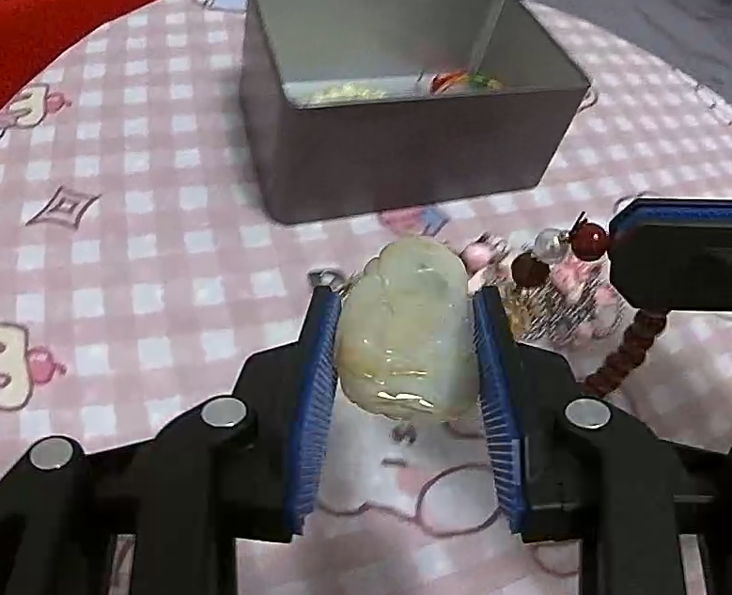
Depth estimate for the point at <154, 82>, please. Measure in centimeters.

Estimated at 27.7 cm.

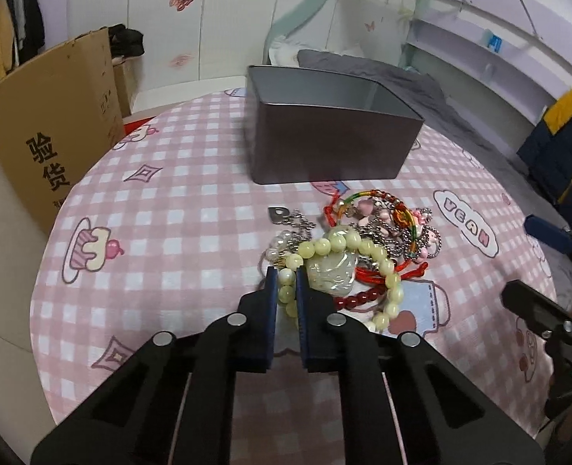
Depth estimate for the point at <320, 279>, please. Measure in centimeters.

Estimated at 12.8 cm.

